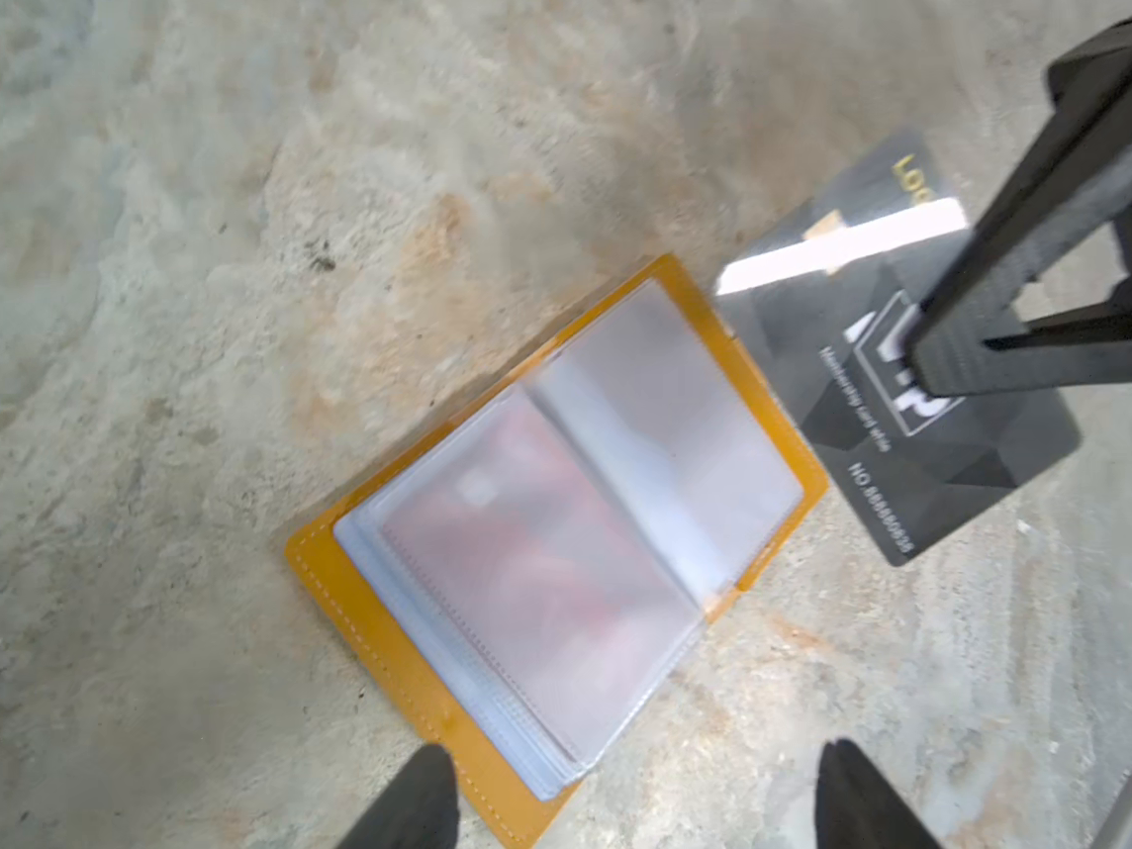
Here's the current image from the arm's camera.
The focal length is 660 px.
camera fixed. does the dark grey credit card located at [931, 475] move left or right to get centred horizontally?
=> left
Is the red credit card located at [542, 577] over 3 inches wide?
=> nope
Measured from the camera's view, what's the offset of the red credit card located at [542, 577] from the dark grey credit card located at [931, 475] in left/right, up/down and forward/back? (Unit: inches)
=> 3.9 inches to the left, 1.3 inches down and 1.5 inches forward
